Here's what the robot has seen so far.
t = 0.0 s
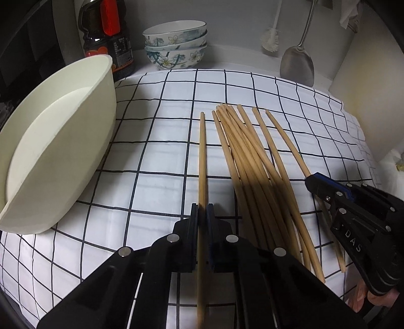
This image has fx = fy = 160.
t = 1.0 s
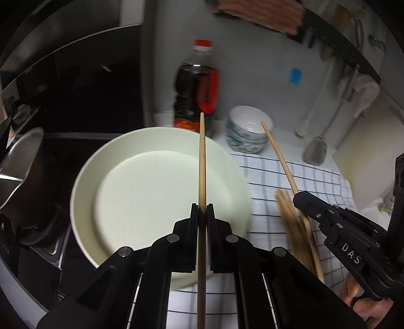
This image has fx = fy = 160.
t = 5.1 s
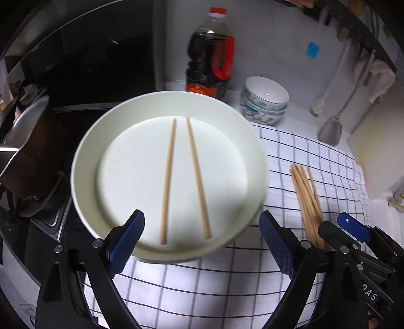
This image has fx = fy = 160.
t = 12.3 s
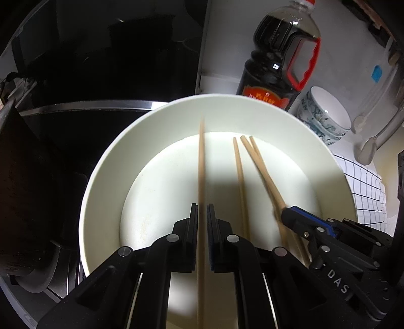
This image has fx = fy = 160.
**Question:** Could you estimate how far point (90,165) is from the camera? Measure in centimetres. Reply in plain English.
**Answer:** 18.7 centimetres.

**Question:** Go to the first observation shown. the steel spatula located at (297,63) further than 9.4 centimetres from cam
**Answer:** Yes.

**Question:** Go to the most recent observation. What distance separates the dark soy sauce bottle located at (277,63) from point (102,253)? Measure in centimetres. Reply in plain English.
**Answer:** That's roughly 28.4 centimetres.

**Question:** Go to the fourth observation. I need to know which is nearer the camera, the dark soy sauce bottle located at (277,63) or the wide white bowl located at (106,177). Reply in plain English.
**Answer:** That's the wide white bowl.

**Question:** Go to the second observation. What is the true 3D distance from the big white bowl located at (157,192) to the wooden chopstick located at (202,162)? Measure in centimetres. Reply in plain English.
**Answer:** About 14.8 centimetres.

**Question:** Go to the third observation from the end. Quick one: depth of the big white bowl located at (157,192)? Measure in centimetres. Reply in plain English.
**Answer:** I'd say 27.2 centimetres.

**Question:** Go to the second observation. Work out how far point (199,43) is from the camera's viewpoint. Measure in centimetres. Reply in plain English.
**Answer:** About 22.1 centimetres from the camera.

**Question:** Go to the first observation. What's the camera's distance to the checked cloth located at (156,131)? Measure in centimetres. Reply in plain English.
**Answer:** Approximately 17.1 centimetres.

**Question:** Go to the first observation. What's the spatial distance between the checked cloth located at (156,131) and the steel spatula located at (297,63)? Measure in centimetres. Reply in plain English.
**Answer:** Just about 30.2 centimetres.

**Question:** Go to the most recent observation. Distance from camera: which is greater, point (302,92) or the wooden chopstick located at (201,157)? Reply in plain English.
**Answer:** Farther: point (302,92)

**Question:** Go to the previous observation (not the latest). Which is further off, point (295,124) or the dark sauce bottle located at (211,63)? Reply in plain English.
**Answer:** Farther: point (295,124)

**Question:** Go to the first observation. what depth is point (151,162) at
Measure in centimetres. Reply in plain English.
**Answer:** Around 15.0 centimetres.

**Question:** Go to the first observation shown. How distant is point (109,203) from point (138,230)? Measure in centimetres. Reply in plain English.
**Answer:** Around 4.0 centimetres, point to point.

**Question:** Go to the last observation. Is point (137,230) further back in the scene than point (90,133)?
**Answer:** No.

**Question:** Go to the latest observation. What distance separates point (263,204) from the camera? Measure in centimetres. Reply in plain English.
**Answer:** It's about 16.8 centimetres away.

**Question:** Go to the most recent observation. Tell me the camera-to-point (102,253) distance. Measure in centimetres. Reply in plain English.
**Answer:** 9.4 centimetres, roughly.

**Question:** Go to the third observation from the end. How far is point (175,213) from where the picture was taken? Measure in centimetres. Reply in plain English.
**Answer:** I'd estimate 25.2 centimetres.

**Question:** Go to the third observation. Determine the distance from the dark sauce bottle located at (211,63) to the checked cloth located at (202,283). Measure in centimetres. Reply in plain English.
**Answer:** Close to 38.0 centimetres.

